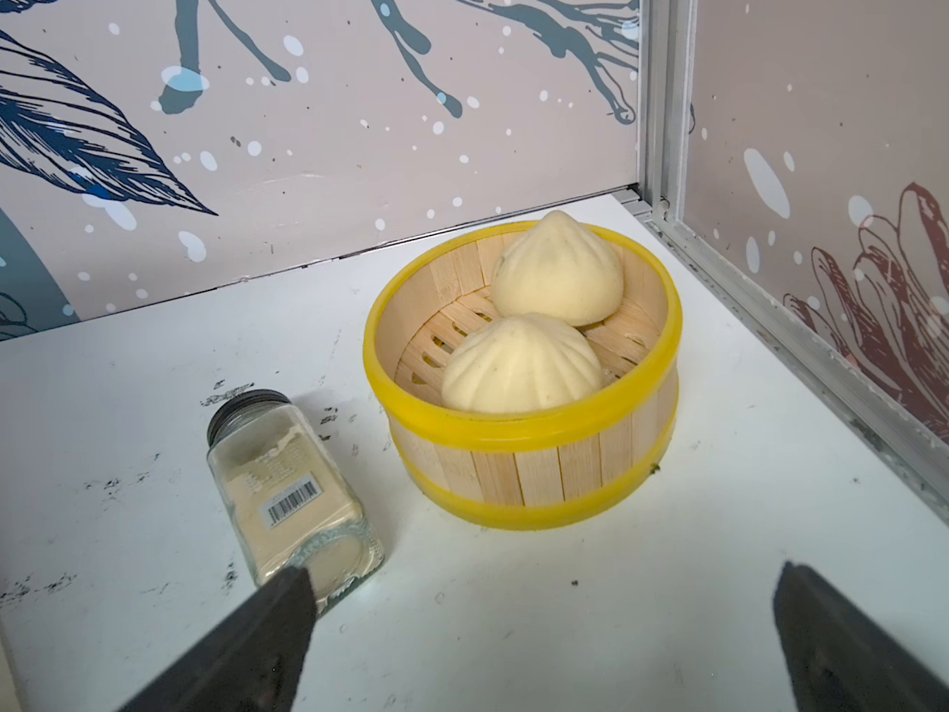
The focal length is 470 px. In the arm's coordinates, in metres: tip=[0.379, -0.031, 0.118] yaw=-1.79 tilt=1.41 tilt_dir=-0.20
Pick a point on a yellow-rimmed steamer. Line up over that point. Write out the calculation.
Yellow-rimmed steamer: pixel (514, 470)
Going straight down, the gripper lands: below the image
Error right in the image ≈ -0.019 m
Error up in the image ≈ 0.080 m
Image right, in the arm's axes = (cos(yaw), sin(yaw)) = (cos(-1.79), sin(-1.79)) = (-0.217, -0.976)
Image up, in the arm's axes = (-sin(yaw), cos(yaw)) = (0.976, -0.217)
Move = error right × image right + error up × image up = -0.019 × (-0.217, -0.976) + 0.080 × (0.976, -0.217) = (0.082, 0.001) m
Target = tip + move = (0.379, -0.031) + (0.082, 0.001) = (0.461, -0.030) m
Length of the move = √(0.082² + 0.001²) = 0.082 m
Lined up before the move (within 0.02 m)? 0.082 ≥ 0.02, so no
